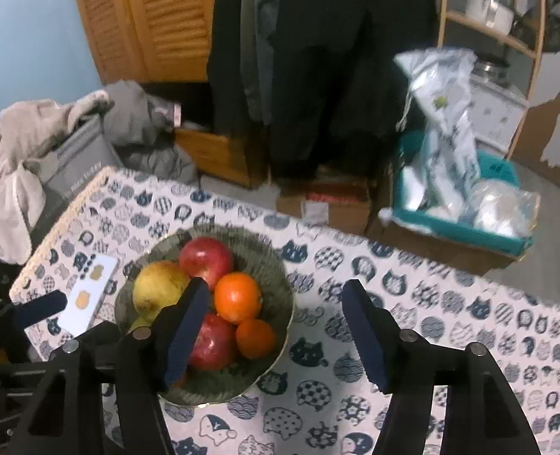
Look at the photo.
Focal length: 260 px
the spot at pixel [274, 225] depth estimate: 38.9 centimeters.
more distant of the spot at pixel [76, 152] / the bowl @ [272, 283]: The spot at pixel [76, 152].
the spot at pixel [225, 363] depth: 24.8 centimeters.
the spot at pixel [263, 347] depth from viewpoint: 25.3 centimeters.
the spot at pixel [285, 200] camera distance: 75.4 centimeters.
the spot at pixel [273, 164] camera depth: 89.6 centimeters.
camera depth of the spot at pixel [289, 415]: 22.5 centimeters.
